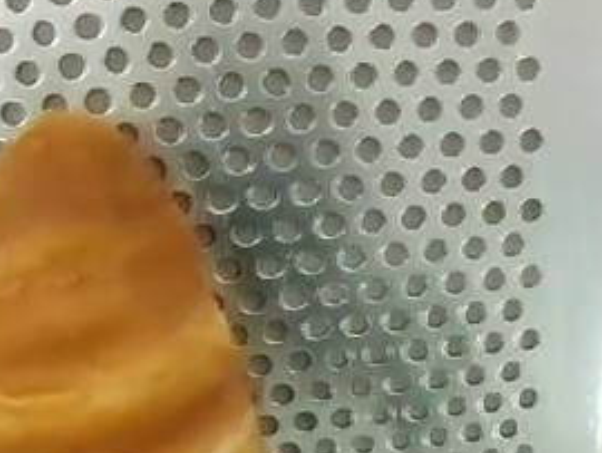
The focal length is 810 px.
[INFO] distant one of the surface at (509, 244), the surface at (88, 384): The surface at (509, 244).
[INFO] measured depth of the surface at (449, 186): 156 mm.
[INFO] distance the surface at (409, 208) to the surface at (449, 186): 9 mm.
[INFO] depth at the surface at (326, 405): 165 mm.
